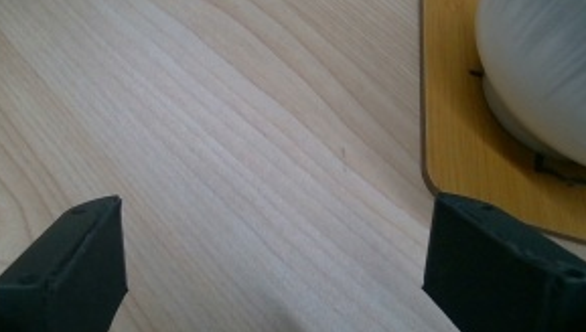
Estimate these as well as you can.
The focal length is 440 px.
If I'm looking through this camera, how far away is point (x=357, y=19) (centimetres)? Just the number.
20.2
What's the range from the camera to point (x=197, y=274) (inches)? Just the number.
5.0
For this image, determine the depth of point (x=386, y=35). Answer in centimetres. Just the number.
20.2
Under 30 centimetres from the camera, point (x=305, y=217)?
yep
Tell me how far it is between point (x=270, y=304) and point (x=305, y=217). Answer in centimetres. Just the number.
3.2
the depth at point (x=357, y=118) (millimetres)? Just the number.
175
